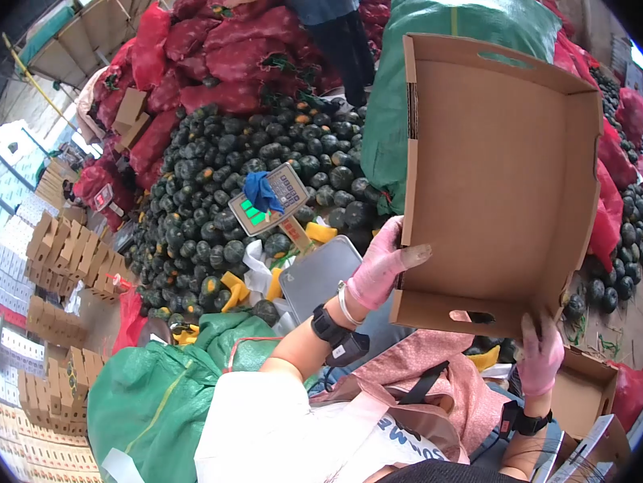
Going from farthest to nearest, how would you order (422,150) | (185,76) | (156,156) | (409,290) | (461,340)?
1. (156,156)
2. (185,76)
3. (461,340)
4. (409,290)
5. (422,150)

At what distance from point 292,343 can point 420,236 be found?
243 mm

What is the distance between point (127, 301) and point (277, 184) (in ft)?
4.246

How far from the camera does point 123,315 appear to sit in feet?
3.584

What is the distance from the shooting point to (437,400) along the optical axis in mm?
402

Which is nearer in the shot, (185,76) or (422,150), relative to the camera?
(422,150)

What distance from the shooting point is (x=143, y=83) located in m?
1.212

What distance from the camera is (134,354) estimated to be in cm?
57.8

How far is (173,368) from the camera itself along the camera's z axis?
551mm

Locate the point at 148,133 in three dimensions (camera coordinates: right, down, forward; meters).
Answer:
(-1.359, -0.861, 1.453)

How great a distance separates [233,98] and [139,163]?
923mm

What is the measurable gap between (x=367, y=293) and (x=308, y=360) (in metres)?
0.139

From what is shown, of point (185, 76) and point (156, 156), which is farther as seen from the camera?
point (156, 156)

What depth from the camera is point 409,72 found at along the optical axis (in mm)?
185

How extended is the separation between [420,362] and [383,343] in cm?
8.7

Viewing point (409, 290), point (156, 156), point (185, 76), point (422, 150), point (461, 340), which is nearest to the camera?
point (422, 150)

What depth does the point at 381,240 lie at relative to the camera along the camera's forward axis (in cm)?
31.4

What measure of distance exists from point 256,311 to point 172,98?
66.59 inches

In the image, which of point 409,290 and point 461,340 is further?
point 461,340

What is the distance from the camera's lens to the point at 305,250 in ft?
3.195

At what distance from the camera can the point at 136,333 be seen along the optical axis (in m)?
1.005

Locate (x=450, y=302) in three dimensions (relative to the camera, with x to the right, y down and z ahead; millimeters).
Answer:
(194, 90, 325)

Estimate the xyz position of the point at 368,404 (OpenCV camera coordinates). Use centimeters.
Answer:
(5.7, 18.9, 23.8)
